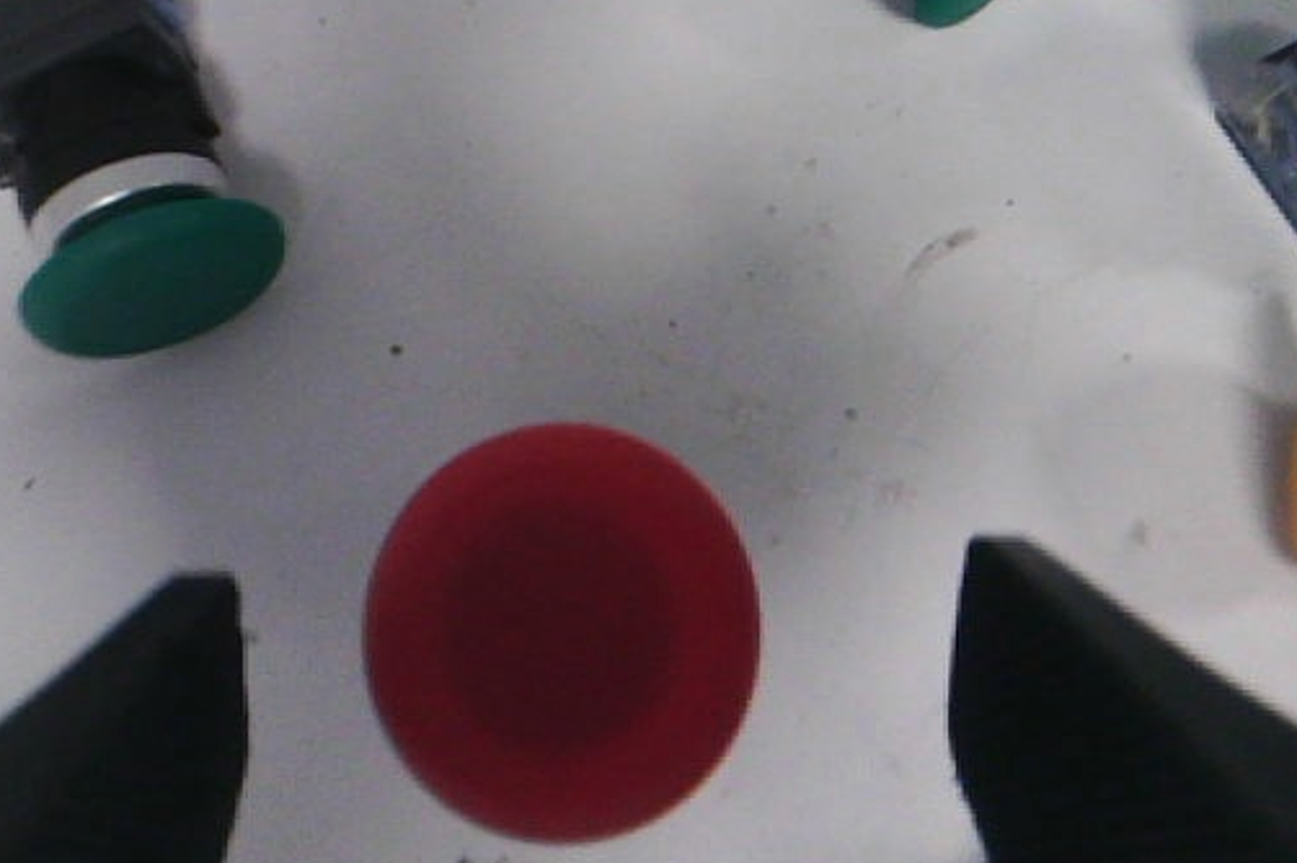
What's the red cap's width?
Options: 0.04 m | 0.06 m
0.04 m
